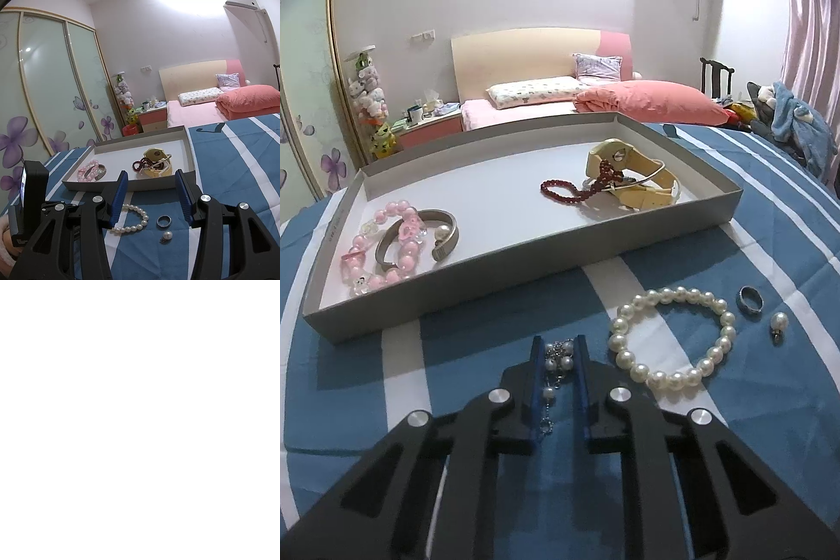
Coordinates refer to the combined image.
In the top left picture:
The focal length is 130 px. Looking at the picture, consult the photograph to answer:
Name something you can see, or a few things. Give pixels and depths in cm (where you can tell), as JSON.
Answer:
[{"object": "silver ring", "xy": [164, 221]}, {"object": "white pearl bracelet", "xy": [134, 217]}, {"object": "grey tray", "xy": [130, 186]}, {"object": "nightstand", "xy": [151, 116], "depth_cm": 201.5}, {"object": "loose pearl pendant", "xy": [167, 235], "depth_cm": 14.1}]

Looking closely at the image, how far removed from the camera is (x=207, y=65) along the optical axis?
1695mm

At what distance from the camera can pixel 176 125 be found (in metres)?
1.260

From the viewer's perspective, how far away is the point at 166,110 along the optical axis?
1915 millimetres

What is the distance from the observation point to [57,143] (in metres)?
1.085

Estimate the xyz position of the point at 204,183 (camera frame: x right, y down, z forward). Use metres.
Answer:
(0.115, 0.079, 0.209)

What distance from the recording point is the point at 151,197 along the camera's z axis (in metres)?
0.225

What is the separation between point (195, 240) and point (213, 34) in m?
2.589

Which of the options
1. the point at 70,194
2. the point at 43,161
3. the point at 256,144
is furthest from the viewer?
the point at 43,161

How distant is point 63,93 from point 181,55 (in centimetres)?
182.7

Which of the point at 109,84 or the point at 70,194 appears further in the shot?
the point at 109,84

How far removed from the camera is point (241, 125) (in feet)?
1.073

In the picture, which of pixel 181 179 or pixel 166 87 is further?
pixel 166 87

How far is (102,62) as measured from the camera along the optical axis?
2034 millimetres

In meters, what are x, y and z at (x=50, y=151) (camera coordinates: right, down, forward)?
(-0.761, 0.098, 0.941)

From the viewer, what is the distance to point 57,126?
3.675 ft

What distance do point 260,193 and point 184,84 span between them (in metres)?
2.113

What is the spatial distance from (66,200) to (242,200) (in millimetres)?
376
